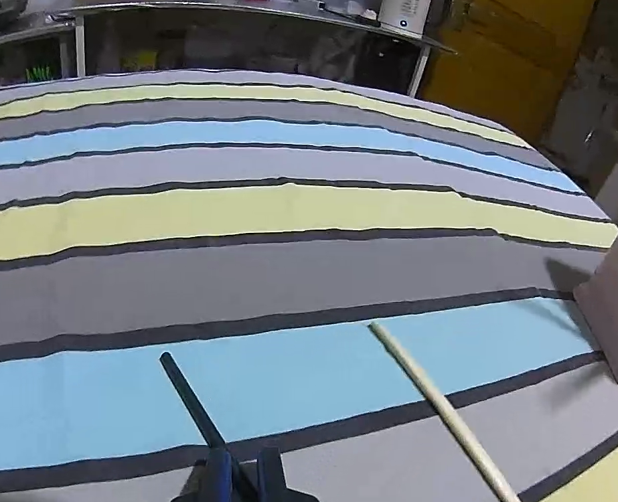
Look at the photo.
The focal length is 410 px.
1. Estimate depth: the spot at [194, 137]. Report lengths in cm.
27.8 centimeters or so.
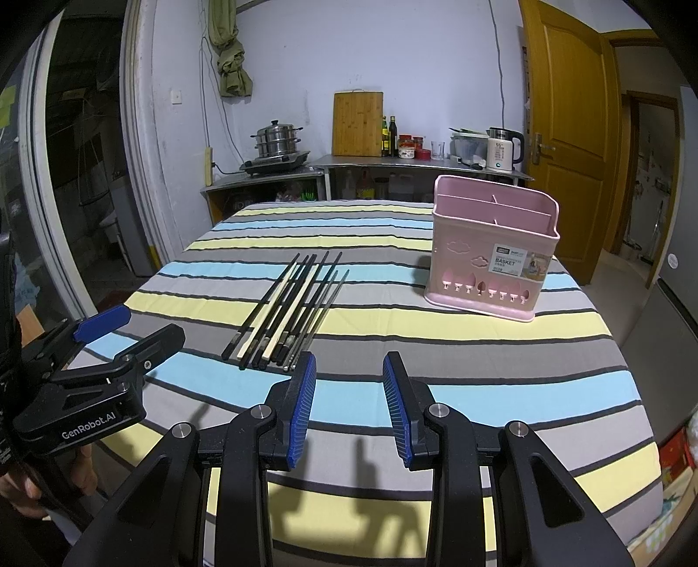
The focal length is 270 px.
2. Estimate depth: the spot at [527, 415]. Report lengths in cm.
17.3 centimeters or so.
